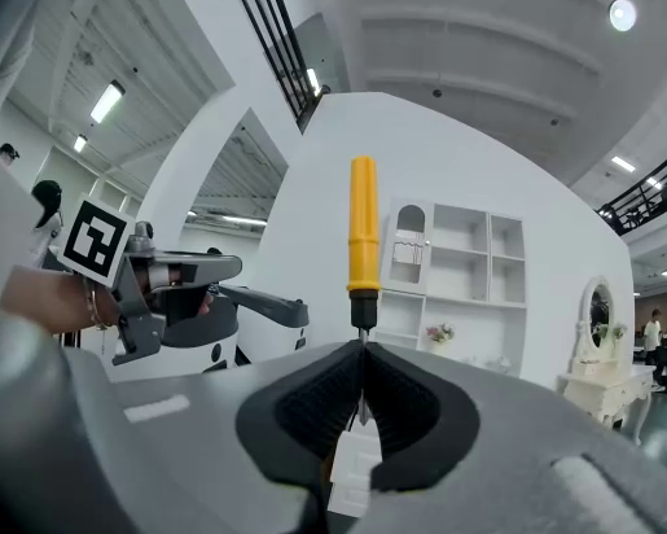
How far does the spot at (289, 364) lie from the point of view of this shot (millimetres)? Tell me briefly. Seen from the camera, the spot at (289, 364) lies at a depth of 84 mm.
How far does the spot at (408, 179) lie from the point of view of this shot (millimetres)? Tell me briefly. Seen from the camera, the spot at (408, 179) lies at a depth of 1522 mm.
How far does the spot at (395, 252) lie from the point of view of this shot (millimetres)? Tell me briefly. Seen from the camera, the spot at (395, 252) lies at a depth of 1163 mm.
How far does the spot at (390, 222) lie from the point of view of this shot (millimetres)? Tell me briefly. Seen from the camera, the spot at (390, 222) lies at a depth of 1206 mm.
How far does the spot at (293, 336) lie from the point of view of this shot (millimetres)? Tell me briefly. Seen from the camera, the spot at (293, 336) lies at a depth of 1010 mm.
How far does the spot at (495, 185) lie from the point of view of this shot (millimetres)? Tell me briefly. Seen from the camera, the spot at (495, 185) lies at a depth of 1300 mm.
